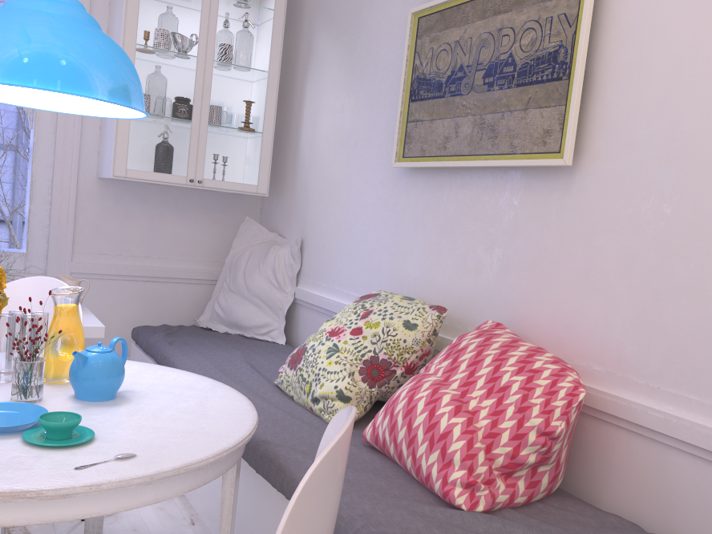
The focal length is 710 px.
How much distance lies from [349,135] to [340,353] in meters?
1.32

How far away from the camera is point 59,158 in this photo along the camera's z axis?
12.2 ft

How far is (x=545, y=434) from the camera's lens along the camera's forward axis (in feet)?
5.86

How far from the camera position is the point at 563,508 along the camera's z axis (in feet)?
6.05

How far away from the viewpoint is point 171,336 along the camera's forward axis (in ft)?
11.8

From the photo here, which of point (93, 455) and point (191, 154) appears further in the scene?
point (191, 154)

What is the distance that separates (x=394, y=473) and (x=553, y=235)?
867mm

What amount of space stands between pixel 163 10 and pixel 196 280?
4.80ft

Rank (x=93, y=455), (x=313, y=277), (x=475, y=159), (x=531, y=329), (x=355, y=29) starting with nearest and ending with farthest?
(x=93, y=455) → (x=531, y=329) → (x=475, y=159) → (x=355, y=29) → (x=313, y=277)

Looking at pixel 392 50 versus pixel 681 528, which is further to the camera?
pixel 392 50

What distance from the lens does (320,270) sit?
11.7ft

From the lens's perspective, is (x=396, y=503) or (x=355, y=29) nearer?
(x=396, y=503)

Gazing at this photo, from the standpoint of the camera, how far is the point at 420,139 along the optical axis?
9.00 ft

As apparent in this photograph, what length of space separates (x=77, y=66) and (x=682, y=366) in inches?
68.2

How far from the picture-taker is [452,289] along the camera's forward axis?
103 inches

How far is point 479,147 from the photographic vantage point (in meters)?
2.43

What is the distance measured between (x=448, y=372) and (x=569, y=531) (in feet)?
1.75

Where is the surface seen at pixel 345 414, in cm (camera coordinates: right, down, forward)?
(-2, 28, 134)

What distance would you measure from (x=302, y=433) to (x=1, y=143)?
18.2ft

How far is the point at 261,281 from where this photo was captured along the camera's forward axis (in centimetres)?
381

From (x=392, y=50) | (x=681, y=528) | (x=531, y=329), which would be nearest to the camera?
(x=681, y=528)

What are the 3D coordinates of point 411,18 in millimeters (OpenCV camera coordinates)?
(222, -990, 2850)

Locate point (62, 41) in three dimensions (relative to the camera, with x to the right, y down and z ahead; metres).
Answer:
(-0.76, -0.59, 1.88)
